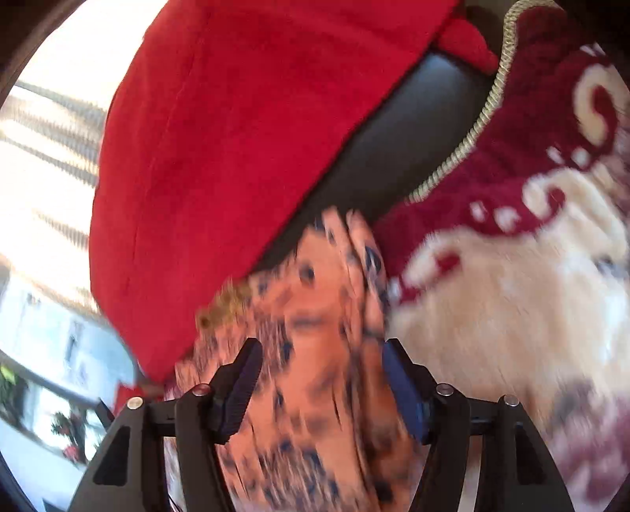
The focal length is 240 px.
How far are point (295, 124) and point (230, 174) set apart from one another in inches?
3.95

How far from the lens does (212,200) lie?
0.934 feet

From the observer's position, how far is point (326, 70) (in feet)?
0.578

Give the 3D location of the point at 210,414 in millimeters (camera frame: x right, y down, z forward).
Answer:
(-37, 47, 67)

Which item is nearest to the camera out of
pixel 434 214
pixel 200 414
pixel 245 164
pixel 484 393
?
pixel 200 414

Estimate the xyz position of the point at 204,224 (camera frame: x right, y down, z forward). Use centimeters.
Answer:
(-16.0, -7.1, 30.8)

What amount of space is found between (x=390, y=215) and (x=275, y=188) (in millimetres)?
126

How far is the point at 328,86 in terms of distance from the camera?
0.607 feet

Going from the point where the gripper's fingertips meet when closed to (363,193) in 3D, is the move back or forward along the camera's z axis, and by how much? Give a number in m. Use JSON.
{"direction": "forward", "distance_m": 0.104}

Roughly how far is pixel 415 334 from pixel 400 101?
207 millimetres

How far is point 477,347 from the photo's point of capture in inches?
4.31

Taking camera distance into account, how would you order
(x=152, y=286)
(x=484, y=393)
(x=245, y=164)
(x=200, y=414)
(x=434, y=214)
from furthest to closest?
(x=152, y=286), (x=245, y=164), (x=434, y=214), (x=484, y=393), (x=200, y=414)

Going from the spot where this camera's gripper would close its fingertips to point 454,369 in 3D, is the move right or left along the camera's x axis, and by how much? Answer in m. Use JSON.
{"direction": "right", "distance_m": 0.076}

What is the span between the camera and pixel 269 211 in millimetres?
268

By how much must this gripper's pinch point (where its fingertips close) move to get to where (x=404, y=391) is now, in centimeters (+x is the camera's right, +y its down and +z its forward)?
(3.3, 0.9, -4.6)

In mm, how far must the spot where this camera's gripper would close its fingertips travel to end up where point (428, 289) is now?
82

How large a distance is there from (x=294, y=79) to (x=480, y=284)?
24.8cm

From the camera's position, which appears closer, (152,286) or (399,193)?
(399,193)

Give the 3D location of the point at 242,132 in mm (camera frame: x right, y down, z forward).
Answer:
(-86, -161, 229)

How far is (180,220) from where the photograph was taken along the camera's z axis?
323 millimetres

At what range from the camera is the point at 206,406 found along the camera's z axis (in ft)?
0.223

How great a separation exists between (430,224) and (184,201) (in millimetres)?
318

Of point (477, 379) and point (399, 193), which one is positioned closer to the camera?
point (477, 379)

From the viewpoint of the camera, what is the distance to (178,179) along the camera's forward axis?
29.0cm

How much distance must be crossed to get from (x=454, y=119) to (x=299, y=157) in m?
0.164

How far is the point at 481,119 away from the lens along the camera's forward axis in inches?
6.16

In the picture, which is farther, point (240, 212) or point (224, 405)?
point (240, 212)
